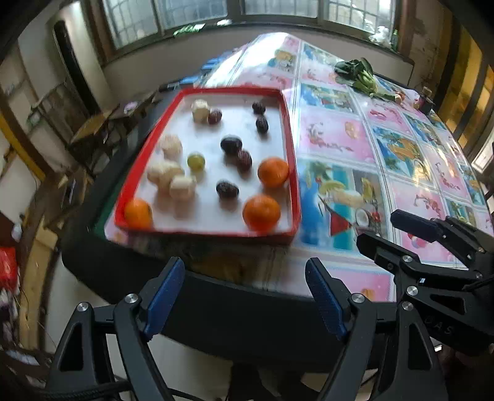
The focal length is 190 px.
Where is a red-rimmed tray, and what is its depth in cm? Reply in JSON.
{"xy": [201, 216], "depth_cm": 20.8}
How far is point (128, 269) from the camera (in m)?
0.178
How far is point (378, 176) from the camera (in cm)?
22.6
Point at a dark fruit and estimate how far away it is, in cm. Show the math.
Pixel: (230, 145)
Edges: (220, 145), (242, 145)
Size in pixels = 242 − 220 = 22 px
Actual size ≈ 2.9 cm
Depth = focal length × actual size / size in pixels = 190 × 2.9 / 22 = 25.0 cm
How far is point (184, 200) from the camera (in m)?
0.220
